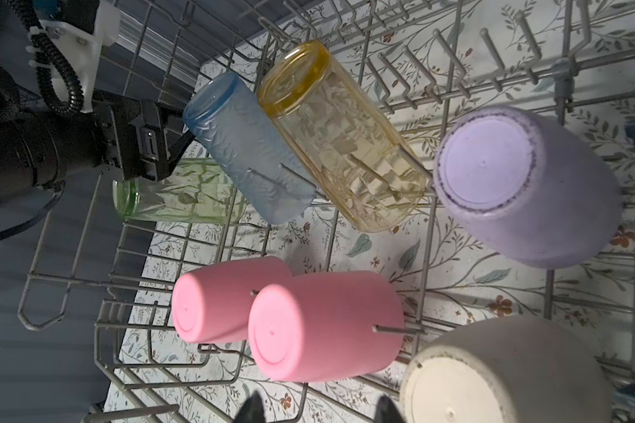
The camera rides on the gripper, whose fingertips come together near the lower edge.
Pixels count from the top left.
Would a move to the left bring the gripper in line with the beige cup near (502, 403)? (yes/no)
No.
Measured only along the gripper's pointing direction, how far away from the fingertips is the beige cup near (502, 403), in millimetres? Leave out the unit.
34
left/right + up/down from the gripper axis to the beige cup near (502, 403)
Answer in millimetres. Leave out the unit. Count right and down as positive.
69, 39
